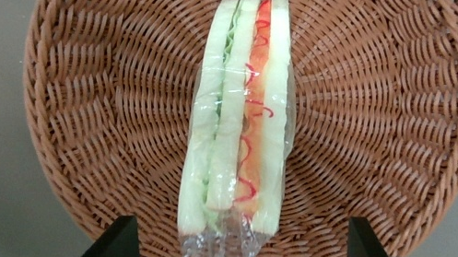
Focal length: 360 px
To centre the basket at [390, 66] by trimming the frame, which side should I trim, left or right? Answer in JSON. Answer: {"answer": "left"}
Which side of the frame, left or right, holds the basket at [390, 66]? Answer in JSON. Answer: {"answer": "right"}
